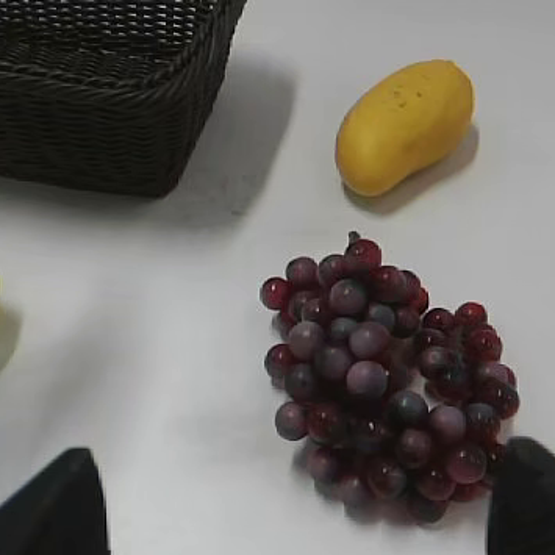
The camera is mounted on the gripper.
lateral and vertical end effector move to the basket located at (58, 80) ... Left by 116 millimetres, then up by 35 millimetres
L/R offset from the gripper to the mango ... Right by 62 millimetres
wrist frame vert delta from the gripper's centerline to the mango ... Up by 10 millimetres
